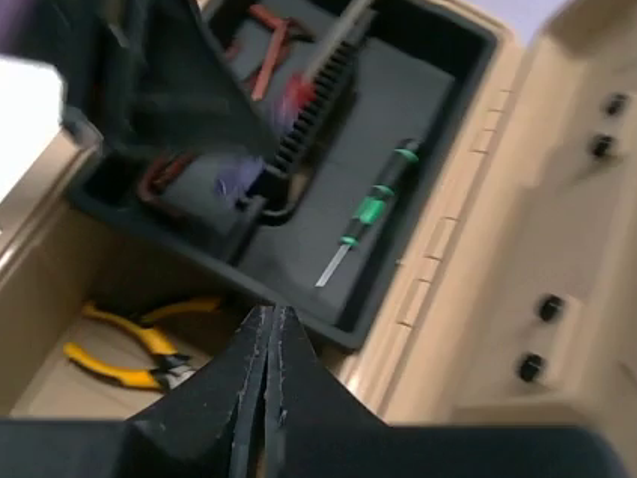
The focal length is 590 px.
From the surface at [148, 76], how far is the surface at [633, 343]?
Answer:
217 mm
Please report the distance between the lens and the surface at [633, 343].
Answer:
223 mm
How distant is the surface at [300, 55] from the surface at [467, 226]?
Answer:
203 mm
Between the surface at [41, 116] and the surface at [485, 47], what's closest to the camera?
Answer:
the surface at [485, 47]
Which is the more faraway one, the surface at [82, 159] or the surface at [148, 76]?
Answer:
the surface at [82, 159]
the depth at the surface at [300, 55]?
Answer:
477 mm
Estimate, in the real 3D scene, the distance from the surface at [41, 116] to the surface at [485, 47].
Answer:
400 mm
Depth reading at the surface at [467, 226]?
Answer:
379 mm
